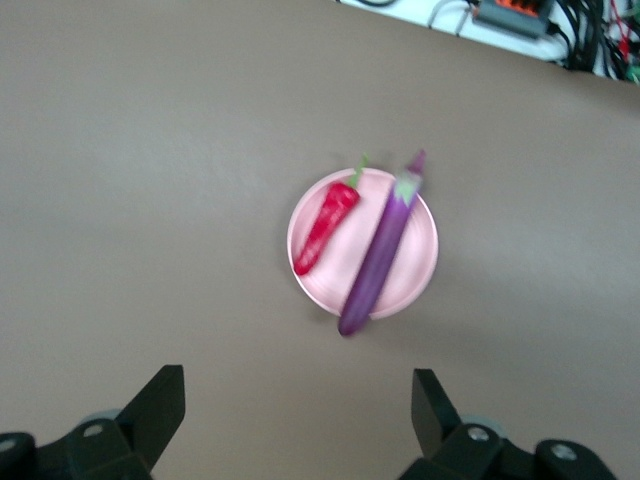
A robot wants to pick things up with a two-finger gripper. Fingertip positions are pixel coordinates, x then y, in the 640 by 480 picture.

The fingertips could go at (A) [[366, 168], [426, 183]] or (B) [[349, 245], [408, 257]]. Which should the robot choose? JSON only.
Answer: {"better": "B", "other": "off_balance"}

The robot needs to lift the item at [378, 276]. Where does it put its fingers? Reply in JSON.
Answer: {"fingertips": [[356, 247], [398, 264]]}

